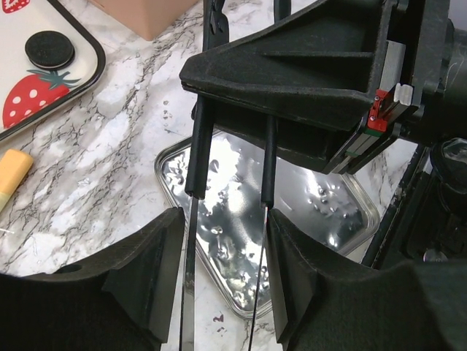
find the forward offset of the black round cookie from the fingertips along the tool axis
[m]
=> 0.220
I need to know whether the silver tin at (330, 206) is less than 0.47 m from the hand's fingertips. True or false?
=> true
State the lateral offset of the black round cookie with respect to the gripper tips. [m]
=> 0.193 left
